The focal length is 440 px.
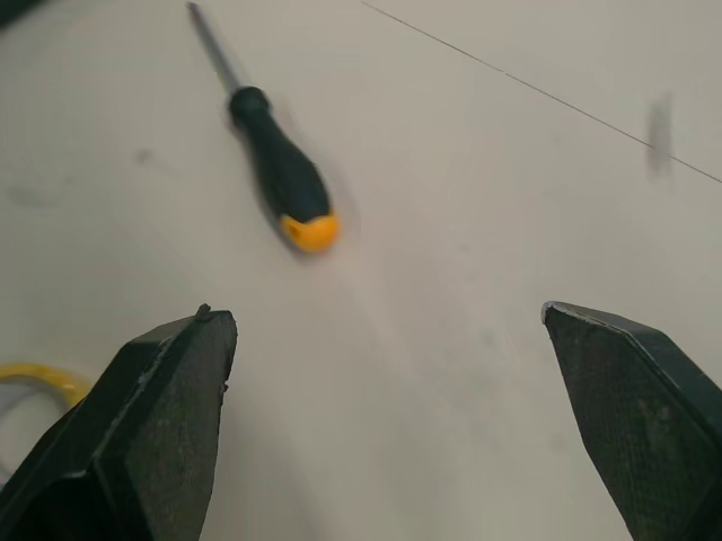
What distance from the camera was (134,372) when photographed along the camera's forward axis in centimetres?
6.4

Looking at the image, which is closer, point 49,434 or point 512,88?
point 49,434

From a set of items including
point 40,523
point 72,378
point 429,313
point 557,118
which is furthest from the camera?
point 557,118

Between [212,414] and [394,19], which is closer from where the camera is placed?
[212,414]

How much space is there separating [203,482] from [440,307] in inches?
5.26

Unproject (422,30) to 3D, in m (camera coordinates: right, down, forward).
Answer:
(0.035, -0.138, 0.250)

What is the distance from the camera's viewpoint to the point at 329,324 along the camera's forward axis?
0.182m

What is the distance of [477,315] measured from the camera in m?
0.191

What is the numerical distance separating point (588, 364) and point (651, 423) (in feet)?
0.062

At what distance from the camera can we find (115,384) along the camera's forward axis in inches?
2.42

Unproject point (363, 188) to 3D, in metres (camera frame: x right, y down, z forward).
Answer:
(0.002, -0.039, 0.208)

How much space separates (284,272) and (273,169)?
0.141ft

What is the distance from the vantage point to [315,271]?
190 mm

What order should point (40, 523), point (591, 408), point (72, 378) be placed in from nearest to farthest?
point (40, 523) < point (591, 408) < point (72, 378)

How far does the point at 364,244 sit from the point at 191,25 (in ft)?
0.502

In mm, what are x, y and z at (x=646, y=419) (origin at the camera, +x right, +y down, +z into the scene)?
(42, 22, 65)

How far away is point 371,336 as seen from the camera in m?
0.182

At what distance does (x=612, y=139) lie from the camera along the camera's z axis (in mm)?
238

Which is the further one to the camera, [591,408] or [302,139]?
[302,139]

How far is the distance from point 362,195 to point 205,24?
0.130m

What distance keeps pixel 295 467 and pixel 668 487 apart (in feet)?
0.392

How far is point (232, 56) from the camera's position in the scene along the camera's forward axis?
0.746ft

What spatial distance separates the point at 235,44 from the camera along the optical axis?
23.0 cm
